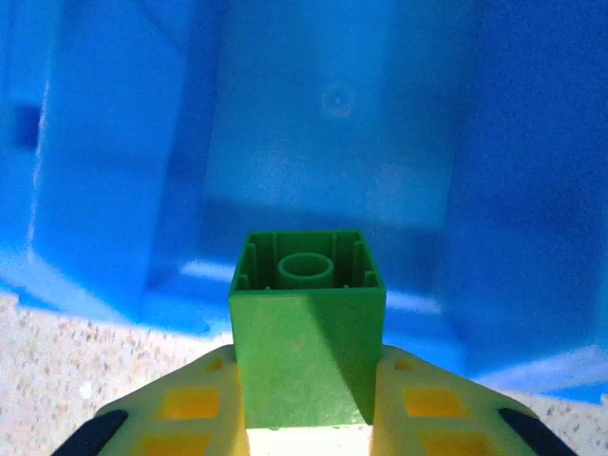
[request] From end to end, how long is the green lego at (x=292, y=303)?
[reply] about 47 mm
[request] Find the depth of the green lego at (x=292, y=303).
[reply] about 76 mm
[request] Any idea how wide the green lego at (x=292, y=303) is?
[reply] about 31 mm
